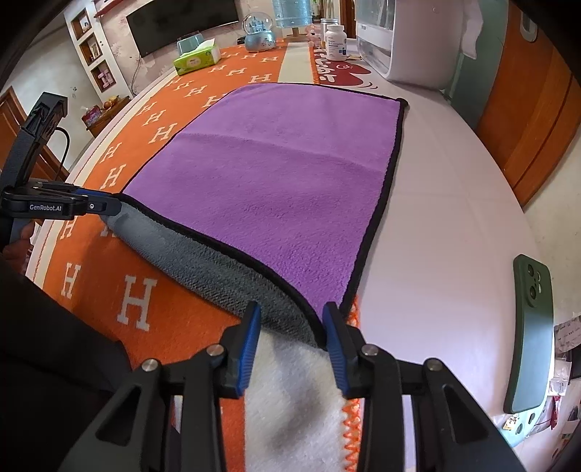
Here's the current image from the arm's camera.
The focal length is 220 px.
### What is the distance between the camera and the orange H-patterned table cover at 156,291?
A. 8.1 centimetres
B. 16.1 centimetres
B.

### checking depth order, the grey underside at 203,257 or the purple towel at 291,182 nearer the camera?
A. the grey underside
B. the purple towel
A.

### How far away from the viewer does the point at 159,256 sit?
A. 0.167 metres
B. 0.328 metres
A.

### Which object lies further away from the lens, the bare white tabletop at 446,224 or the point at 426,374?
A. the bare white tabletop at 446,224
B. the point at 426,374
A.

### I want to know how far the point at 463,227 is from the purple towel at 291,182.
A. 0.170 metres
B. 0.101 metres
A.

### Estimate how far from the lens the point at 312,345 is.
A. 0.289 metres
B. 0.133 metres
B.

